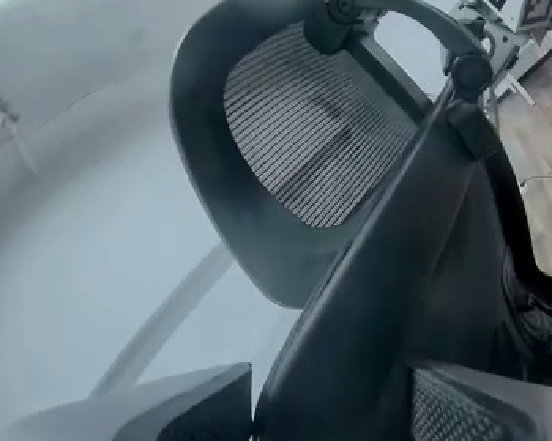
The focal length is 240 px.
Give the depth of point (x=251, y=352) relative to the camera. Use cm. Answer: Around 145 centimeters.
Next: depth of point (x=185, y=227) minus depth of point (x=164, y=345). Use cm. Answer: Around 38 centimeters.
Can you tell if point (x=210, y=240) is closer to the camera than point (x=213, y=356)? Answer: No.
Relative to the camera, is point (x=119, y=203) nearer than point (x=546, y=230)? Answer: No.
